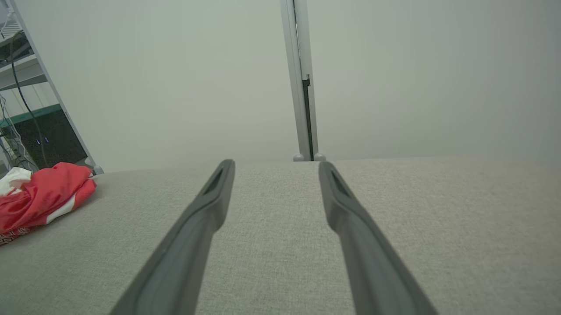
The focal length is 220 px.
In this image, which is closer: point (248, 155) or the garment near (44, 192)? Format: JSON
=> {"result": "garment near (44, 192)"}
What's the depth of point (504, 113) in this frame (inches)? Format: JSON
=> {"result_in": 21.0}
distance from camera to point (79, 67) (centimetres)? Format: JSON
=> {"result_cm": 76.6}
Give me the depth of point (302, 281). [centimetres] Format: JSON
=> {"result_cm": 20.1}
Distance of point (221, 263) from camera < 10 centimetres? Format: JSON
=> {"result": false}
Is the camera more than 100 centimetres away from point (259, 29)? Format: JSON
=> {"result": false}
